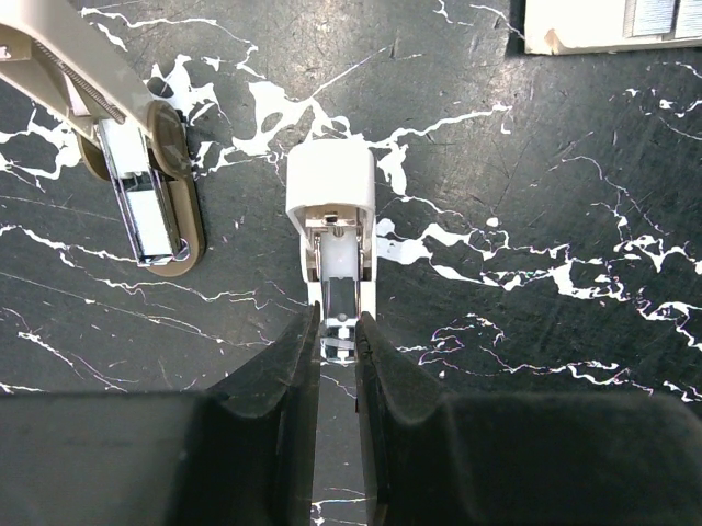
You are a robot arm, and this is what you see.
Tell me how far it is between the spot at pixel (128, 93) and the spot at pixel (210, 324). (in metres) 0.099 m
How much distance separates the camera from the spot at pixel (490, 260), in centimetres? Somewhere near 17.7 cm.
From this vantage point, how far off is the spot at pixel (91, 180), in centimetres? 17.0 cm from the camera.
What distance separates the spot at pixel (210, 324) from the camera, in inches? I'd estimate 7.5 in.
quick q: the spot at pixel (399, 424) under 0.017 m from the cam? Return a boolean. False
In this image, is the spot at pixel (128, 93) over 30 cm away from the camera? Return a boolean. False
